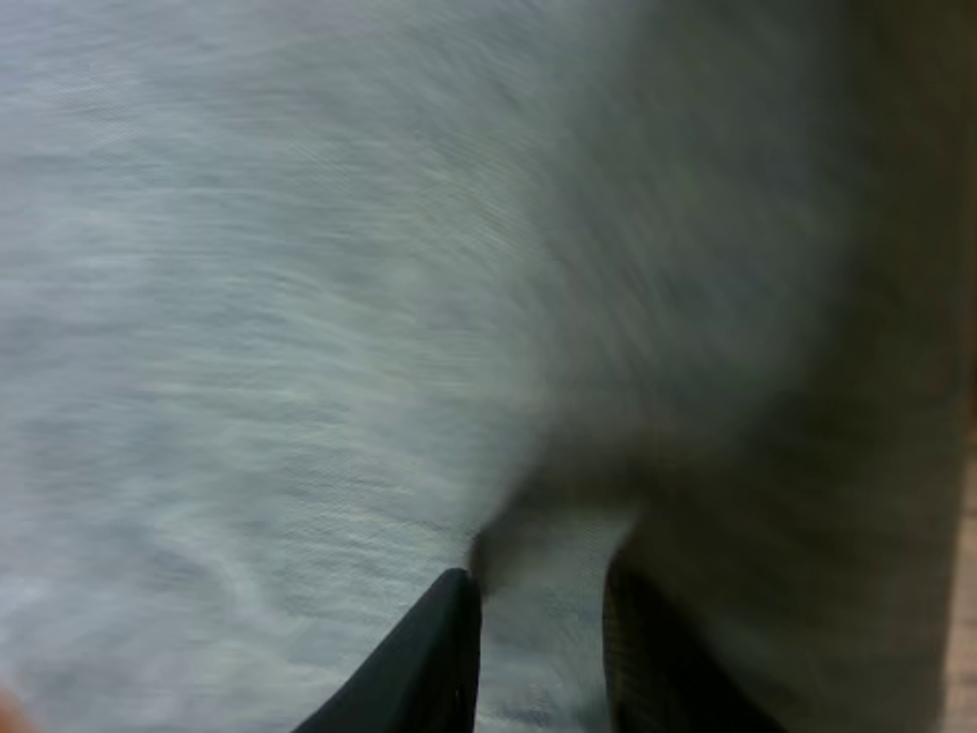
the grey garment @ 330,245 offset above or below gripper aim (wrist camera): up: 0.04m
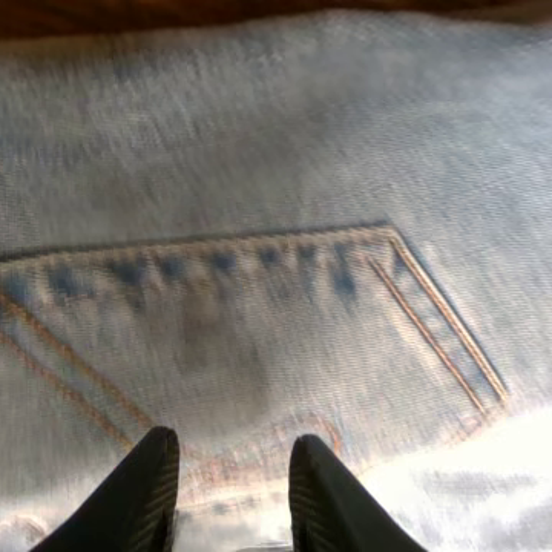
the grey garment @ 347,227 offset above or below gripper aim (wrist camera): up: 0.03m
